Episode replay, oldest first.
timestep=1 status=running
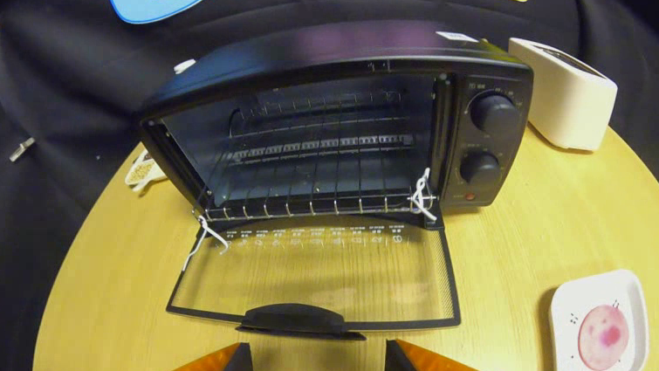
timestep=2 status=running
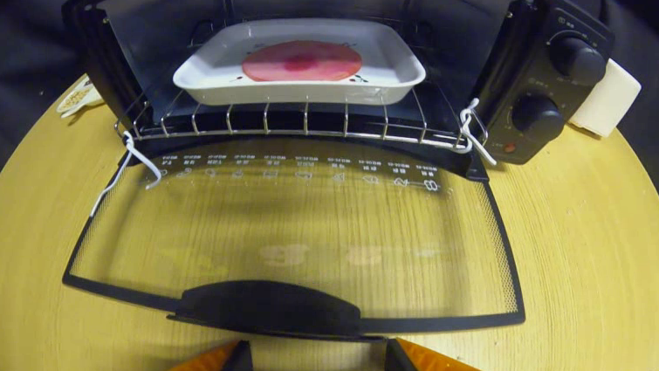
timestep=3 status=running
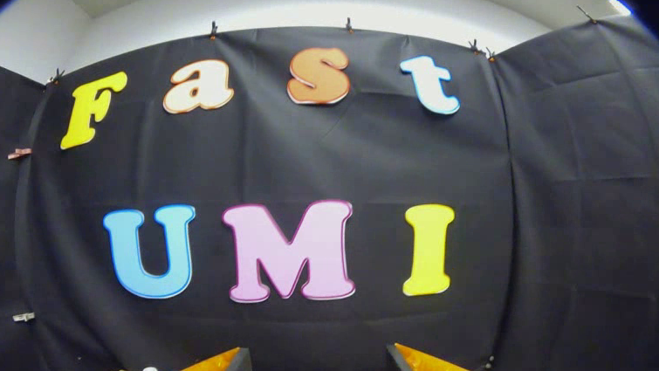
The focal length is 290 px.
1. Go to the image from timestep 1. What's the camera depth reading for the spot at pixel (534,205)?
11.0 inches
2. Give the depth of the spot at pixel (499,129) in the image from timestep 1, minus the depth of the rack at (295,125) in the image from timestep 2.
1.0 inches
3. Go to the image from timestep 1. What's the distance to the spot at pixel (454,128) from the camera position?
8.2 inches
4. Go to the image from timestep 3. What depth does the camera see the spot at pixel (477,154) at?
34.9 inches
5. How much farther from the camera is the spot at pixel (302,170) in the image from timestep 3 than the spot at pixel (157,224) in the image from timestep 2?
25.5 inches
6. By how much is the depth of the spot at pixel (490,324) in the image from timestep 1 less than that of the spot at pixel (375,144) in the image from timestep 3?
26.1 inches
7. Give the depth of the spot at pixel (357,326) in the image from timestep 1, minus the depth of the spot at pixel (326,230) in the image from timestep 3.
-23.8 inches
